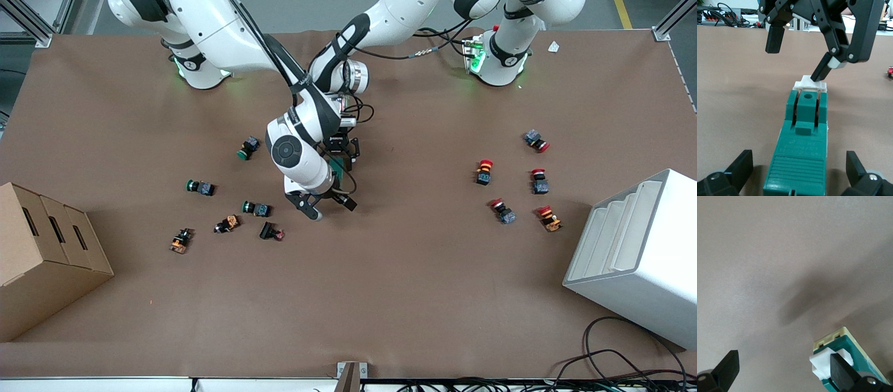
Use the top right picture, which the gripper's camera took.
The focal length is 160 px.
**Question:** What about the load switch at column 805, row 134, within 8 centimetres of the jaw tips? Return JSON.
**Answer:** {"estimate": true}

